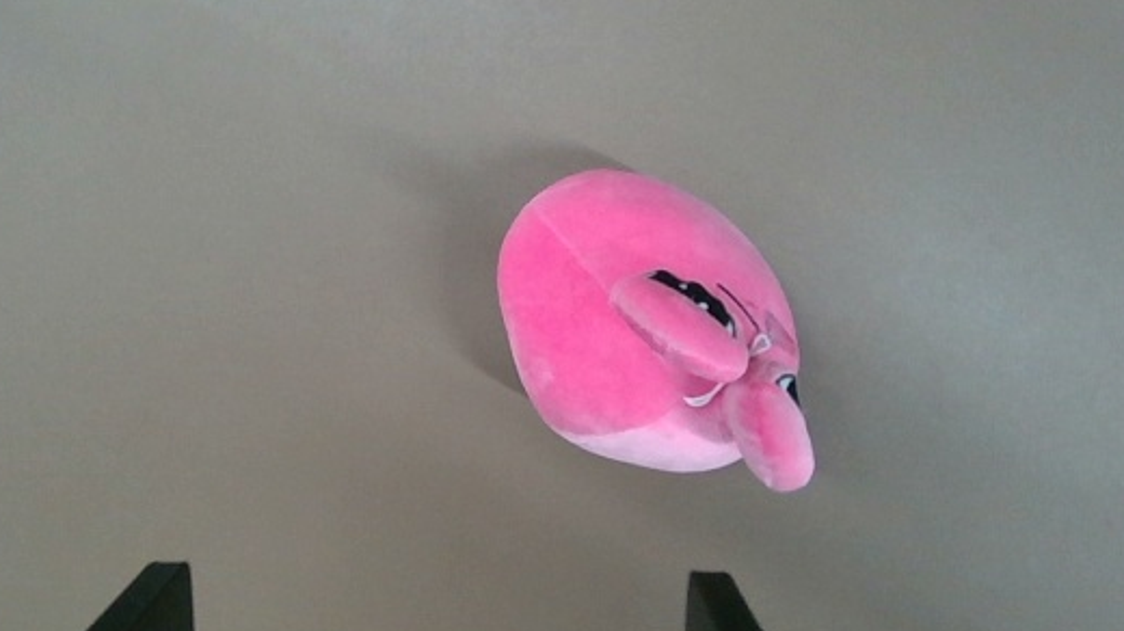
depth to the pink toy located at (647, 312) = 35.3 centimetres
the pink toy located at (647, 312) span across = 15.7 centimetres
